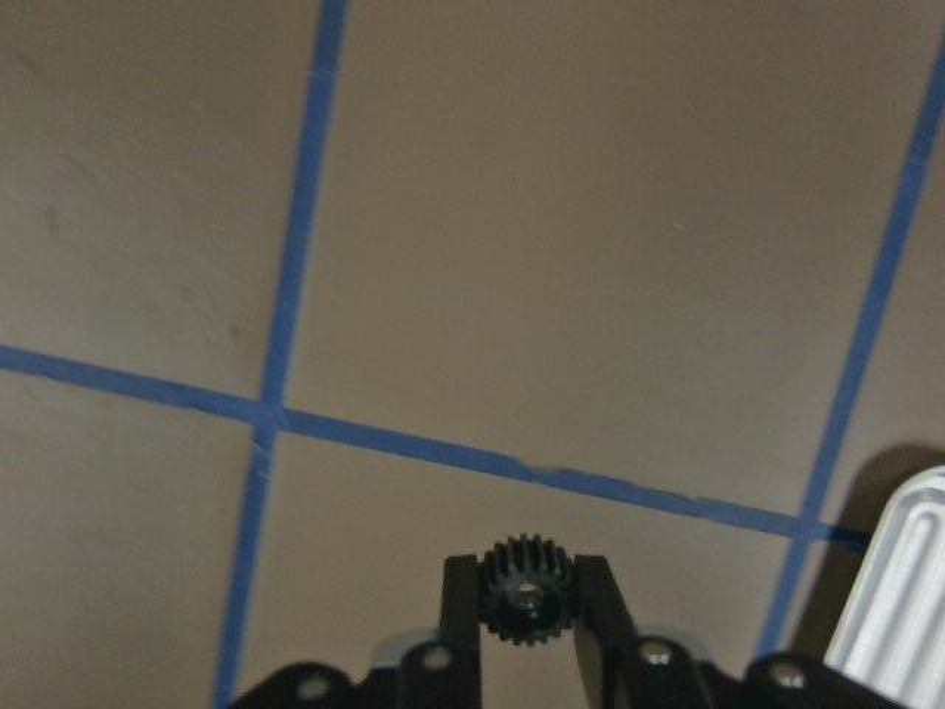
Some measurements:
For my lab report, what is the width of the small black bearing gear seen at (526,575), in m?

Around 0.019 m, I'd say.

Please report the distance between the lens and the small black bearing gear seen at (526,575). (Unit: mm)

It's 143 mm away.

